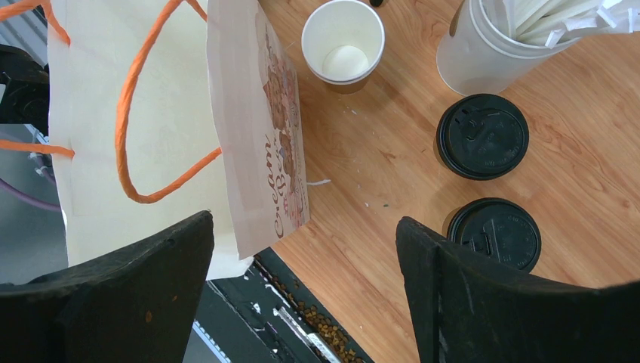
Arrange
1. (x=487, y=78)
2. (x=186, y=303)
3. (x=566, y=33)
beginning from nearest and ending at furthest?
(x=186, y=303), (x=566, y=33), (x=487, y=78)

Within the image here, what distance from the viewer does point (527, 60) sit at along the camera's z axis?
29.4cm

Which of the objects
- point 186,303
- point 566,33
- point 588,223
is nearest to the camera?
point 186,303

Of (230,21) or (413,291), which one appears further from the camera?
(230,21)

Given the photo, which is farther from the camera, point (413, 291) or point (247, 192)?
point (247, 192)

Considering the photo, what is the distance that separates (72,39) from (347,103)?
0.308 m

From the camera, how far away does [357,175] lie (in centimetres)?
44.0

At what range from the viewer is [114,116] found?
22.8cm

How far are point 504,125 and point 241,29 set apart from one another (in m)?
0.265

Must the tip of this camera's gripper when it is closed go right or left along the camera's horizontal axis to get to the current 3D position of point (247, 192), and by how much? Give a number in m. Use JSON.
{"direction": "left", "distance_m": 0.037}

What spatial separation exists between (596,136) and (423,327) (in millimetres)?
445

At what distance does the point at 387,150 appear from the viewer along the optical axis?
435mm

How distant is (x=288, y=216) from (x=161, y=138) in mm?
130

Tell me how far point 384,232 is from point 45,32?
0.607 m

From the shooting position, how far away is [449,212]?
422mm

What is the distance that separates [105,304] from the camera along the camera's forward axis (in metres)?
0.074

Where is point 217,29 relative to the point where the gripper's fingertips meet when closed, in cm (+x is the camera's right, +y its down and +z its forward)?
(-5.2, -10.5, 3.8)

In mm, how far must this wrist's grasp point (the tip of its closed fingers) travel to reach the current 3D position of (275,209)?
109

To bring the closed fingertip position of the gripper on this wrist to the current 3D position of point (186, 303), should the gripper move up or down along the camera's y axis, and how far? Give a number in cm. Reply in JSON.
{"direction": "down", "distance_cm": 2.8}

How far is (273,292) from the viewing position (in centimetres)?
45.2

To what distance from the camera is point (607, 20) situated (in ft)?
0.679

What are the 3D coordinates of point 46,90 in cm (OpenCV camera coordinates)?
(-31.1, -10.2, 36.9)

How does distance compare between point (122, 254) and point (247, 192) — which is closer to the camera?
point (122, 254)

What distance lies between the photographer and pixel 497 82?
360 millimetres

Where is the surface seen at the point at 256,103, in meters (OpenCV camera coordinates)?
(-0.044, -0.055, 0.236)

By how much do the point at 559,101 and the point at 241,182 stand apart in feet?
1.405

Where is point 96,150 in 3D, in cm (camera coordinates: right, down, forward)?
(-14.8, -2.0, 21.6)
